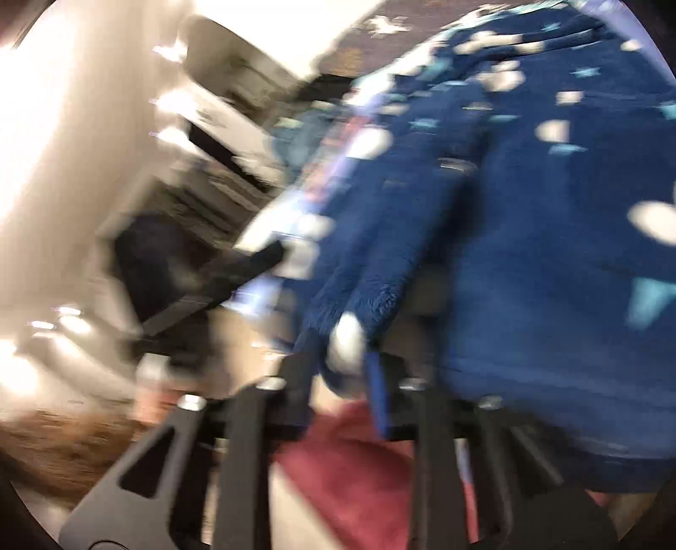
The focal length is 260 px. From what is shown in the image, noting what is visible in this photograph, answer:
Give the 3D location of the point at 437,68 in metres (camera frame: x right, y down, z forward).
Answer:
(0.137, -0.273, 0.259)

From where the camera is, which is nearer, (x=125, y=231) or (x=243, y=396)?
(x=243, y=396)

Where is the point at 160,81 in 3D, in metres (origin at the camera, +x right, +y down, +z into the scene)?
(-2.068, -2.169, 1.872)

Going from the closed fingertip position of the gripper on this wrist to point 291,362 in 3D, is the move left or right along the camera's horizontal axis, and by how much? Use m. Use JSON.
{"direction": "left", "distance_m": 0.019}

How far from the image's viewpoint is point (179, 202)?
3854mm

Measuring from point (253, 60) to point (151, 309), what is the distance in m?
4.351

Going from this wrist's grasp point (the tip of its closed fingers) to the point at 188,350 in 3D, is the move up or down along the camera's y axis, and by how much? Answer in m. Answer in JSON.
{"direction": "down", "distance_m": 0.025}

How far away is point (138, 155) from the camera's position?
2.740m

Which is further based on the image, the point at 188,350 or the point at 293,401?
the point at 188,350

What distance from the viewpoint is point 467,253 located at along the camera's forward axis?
122 mm

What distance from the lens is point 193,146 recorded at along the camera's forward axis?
3423 mm

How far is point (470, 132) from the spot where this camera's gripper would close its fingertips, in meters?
0.172

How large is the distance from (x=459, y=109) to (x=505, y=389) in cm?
24.2

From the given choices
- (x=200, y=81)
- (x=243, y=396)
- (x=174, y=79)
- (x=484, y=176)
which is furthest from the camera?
(x=200, y=81)

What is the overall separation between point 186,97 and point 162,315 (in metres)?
3.712

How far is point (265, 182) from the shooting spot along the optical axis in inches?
152.01

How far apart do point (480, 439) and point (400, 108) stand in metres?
0.399

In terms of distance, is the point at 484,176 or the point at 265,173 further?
the point at 265,173

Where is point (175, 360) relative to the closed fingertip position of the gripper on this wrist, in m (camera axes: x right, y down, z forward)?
(-0.127, 0.035, 0.033)

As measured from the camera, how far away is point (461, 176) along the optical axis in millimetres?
138

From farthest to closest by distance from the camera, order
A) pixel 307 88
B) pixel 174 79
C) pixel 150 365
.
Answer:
pixel 174 79, pixel 307 88, pixel 150 365

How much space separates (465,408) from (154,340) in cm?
19.9

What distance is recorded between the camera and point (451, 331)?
111mm

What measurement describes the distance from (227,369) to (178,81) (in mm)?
3634

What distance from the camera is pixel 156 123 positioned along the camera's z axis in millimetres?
2552

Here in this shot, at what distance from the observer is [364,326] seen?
0.114 m

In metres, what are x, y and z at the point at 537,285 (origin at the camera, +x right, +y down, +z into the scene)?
(0.083, 0.008, 0.084)
